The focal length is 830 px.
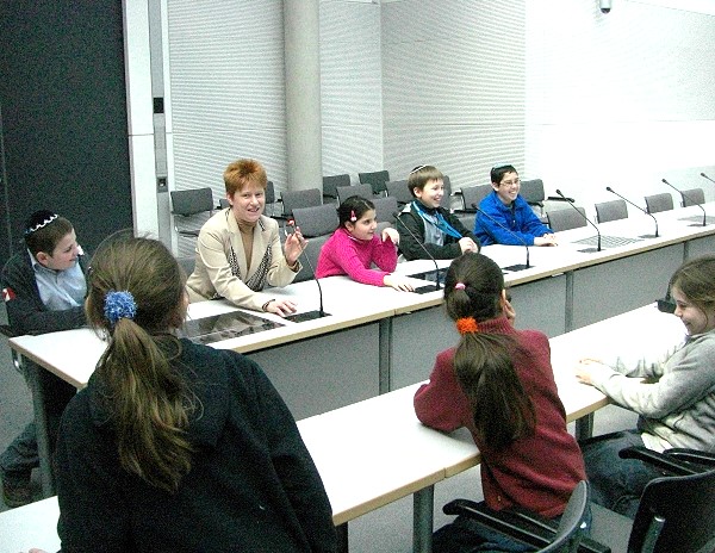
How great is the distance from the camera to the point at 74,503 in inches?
53.0

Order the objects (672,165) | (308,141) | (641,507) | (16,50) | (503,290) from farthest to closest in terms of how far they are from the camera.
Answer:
(672,165)
(308,141)
(16,50)
(503,290)
(641,507)

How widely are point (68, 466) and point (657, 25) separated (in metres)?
9.32

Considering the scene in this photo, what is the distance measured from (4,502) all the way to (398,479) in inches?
78.0

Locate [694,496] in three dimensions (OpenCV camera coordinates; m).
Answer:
(0.73, 0.48, 1.80)

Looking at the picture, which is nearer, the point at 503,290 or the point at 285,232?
the point at 503,290

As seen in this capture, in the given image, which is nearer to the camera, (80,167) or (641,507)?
(641,507)

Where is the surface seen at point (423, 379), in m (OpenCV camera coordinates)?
(0.32, 0.50, 3.97)

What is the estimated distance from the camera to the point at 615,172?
907 cm

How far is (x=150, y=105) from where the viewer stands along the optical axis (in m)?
7.39

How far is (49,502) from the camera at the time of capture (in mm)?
1936

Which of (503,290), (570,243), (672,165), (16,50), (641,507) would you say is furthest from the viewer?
(672,165)

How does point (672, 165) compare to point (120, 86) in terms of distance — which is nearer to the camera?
point (120, 86)

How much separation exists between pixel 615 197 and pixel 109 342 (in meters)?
8.43

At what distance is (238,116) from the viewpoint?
8.16m

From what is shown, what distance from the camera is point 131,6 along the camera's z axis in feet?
23.5

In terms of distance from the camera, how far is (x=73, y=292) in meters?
3.43

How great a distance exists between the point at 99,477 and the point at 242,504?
9.7 inches

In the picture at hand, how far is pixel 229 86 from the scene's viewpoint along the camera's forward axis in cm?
805

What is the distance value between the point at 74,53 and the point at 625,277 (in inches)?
189

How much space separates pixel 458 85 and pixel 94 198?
157 inches

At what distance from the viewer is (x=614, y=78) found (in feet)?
29.3

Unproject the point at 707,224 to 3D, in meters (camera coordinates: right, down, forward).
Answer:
(2.60, -0.38, 6.14)
